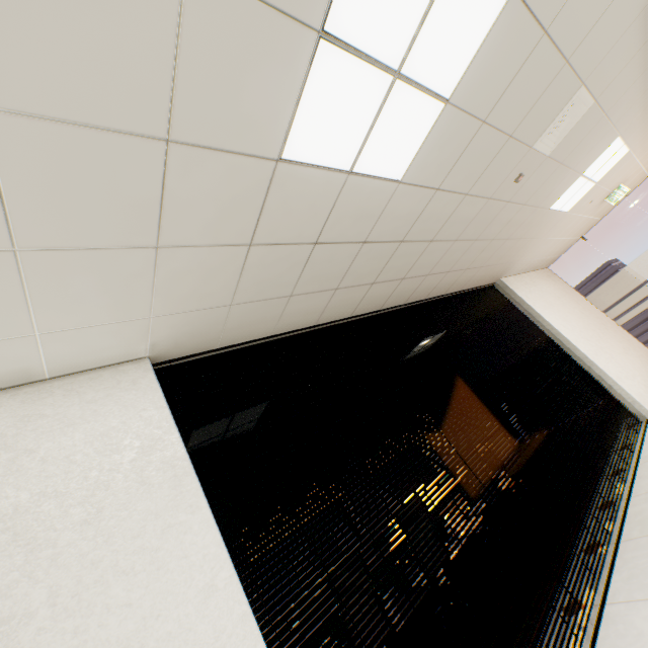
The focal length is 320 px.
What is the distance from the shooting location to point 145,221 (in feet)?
4.66

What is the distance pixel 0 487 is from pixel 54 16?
1.79 metres

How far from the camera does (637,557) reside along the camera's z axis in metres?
2.61

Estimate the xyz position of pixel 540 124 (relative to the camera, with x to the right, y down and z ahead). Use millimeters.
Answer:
(1767, -1635, 2648)

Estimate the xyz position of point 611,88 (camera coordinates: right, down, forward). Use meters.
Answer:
(2.54, -2.08, 2.86)

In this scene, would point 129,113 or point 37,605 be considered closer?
point 129,113

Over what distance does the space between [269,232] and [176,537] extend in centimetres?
165

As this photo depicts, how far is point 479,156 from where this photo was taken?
2512 mm

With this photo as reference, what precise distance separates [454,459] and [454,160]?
8.04 feet

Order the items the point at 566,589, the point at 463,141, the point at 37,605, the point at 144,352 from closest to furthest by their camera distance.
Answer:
the point at 37,605
the point at 144,352
the point at 463,141
the point at 566,589

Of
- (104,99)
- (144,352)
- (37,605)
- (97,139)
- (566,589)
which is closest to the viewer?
(104,99)

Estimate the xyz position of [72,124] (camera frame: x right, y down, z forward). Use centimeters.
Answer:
(-81, -64, 104)

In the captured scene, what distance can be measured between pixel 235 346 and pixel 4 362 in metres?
1.35

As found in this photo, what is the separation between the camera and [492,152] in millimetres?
2572

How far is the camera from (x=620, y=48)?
2459 millimetres

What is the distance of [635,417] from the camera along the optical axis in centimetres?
522

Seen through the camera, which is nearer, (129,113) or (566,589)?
(129,113)

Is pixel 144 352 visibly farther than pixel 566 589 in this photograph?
No

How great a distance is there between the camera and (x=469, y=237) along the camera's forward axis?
3.65 meters

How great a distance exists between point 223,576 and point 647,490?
13.8ft

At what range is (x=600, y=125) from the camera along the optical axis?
10.9ft

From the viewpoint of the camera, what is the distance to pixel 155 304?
1.82 meters

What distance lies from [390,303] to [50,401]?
124 inches
